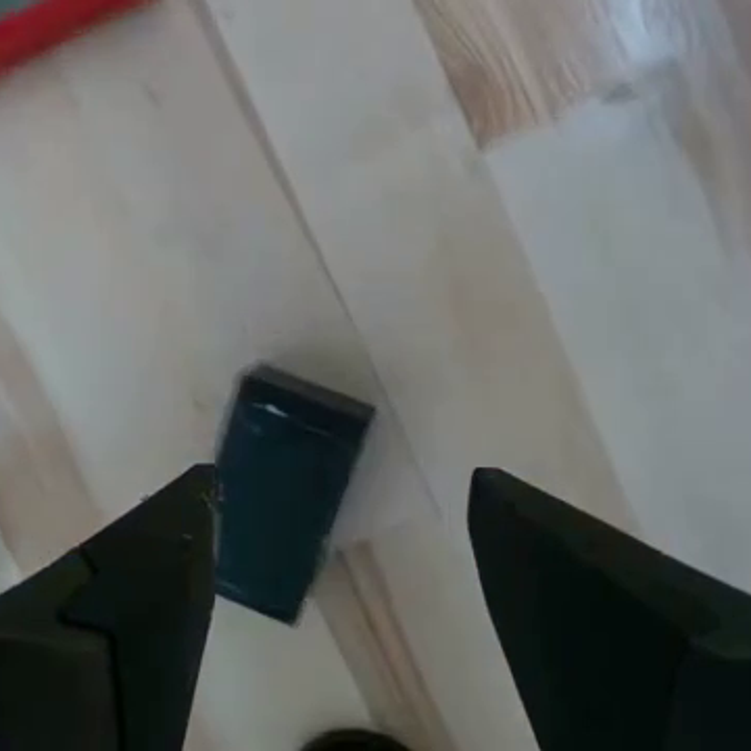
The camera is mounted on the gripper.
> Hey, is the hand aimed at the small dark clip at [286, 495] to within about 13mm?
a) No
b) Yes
a) No
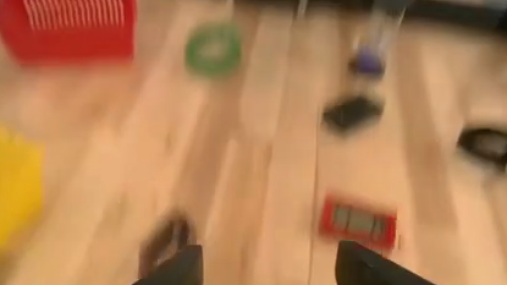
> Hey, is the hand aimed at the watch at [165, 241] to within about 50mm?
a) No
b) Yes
a) No
